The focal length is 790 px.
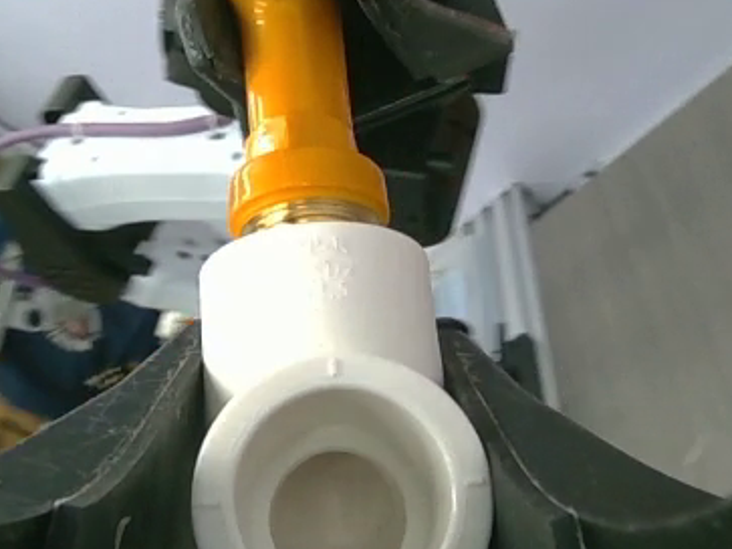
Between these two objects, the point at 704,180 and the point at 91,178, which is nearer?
the point at 91,178

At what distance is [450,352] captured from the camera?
5.00 inches

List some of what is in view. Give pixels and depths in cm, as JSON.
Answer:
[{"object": "white pipe fitting", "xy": [329, 467], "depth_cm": 10.7}]

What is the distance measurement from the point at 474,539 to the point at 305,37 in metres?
0.089

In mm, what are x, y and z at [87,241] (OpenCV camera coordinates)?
(-168, -20, 470)

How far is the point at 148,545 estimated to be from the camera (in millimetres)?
95

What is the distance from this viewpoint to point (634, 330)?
61.1 cm

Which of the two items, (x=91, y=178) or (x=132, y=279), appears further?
(x=132, y=279)

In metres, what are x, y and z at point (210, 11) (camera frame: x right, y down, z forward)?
(-0.028, -0.048, 0.140)

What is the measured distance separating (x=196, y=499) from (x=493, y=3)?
0.492 ft

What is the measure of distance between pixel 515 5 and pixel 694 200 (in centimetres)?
23.6

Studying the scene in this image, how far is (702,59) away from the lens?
72.2 cm

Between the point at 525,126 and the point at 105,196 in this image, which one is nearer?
the point at 105,196

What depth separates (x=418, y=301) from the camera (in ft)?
0.394

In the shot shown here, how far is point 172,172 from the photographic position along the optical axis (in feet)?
1.313

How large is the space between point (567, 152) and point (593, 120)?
44 mm

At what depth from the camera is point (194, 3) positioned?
0.138 metres

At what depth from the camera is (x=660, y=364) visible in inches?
22.65
